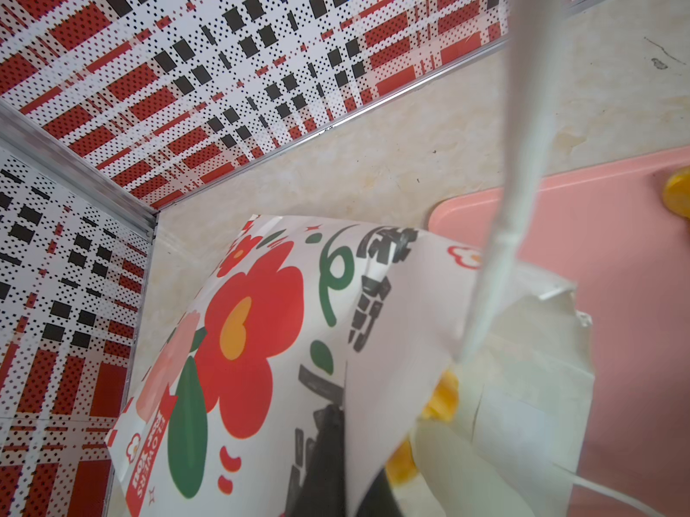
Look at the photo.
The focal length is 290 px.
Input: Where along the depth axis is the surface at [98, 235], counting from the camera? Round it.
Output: Depth: 19 inches.
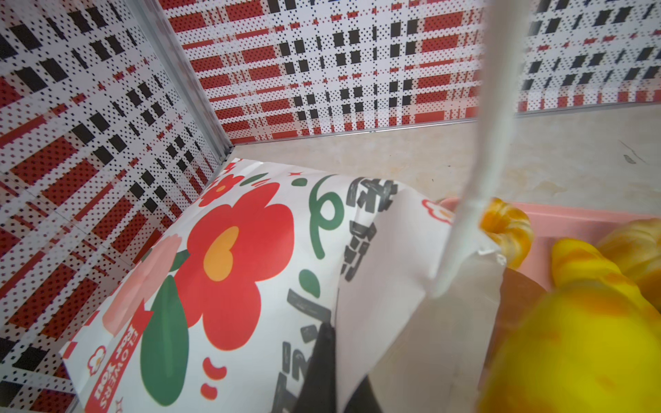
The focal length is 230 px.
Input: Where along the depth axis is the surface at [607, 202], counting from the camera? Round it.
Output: Depth: 13 inches.
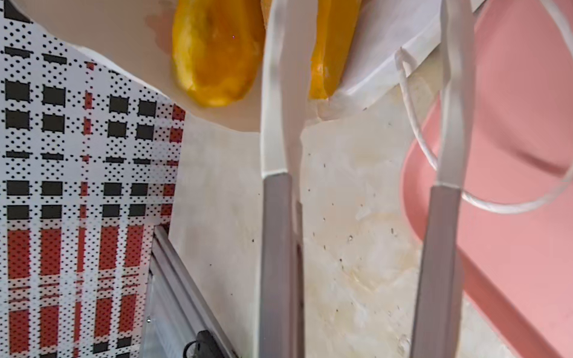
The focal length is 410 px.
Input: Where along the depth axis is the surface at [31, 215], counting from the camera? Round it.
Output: Depth: 22 inches.
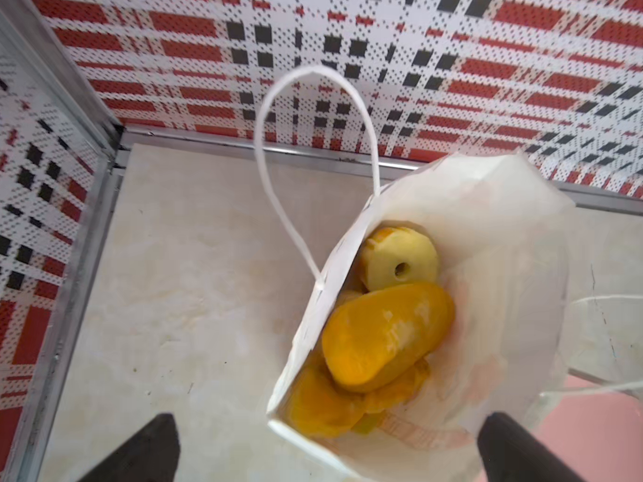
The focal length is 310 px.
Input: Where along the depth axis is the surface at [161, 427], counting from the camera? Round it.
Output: Depth: 4 inches.
